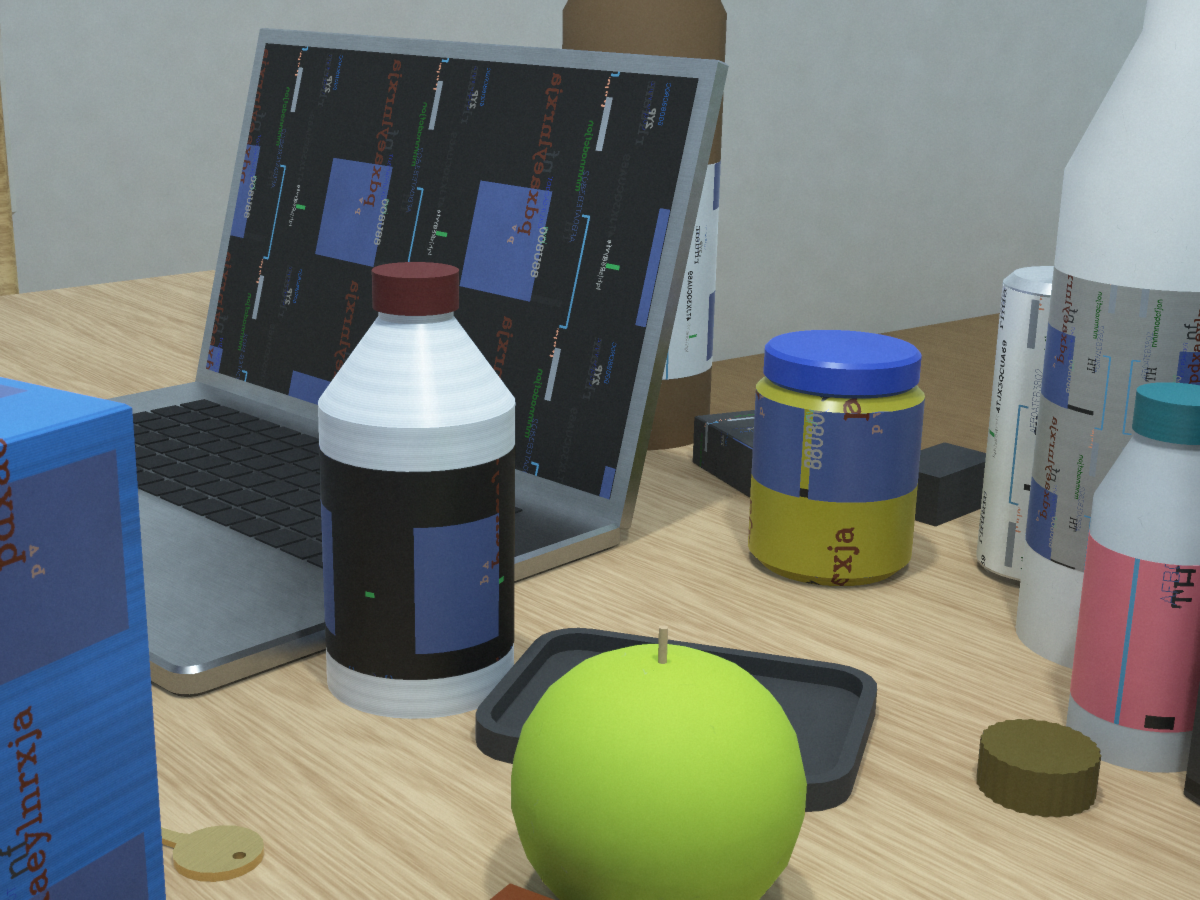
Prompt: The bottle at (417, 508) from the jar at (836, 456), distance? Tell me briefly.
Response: I'd say 20.6 centimetres.

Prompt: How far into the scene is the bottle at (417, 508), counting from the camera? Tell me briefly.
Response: 53.3 centimetres from the camera.

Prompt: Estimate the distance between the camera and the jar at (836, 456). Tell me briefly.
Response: I'd estimate 66.1 centimetres.

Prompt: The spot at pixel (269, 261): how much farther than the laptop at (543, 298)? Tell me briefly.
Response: It's 14.5 centimetres farther away.

